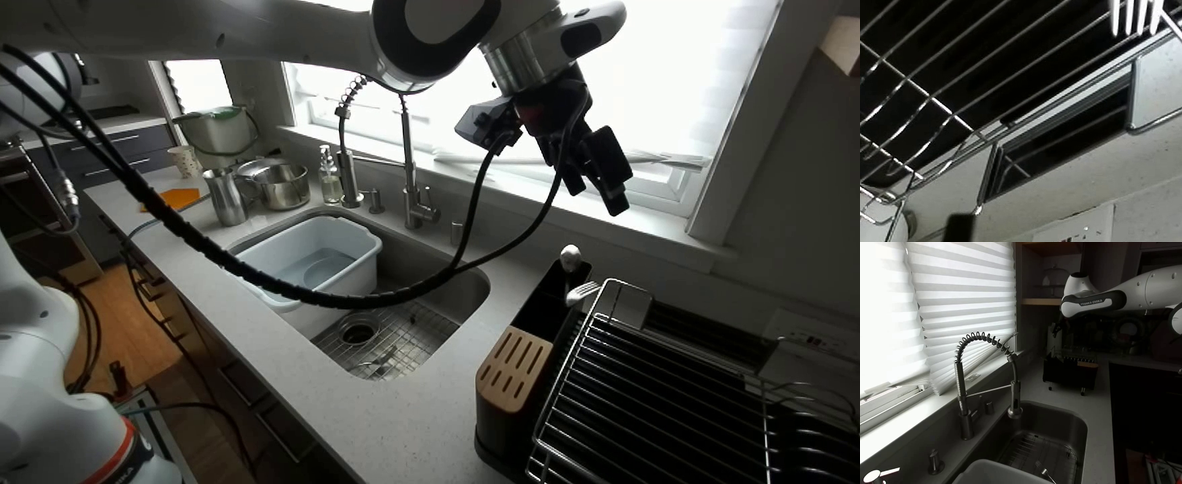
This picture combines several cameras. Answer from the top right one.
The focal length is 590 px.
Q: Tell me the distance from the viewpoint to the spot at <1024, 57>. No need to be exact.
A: ~18 in
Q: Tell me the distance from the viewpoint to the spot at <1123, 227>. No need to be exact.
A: ~25 in
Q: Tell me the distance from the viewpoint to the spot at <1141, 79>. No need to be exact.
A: ~16 in
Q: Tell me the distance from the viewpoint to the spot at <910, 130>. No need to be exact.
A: ~21 in
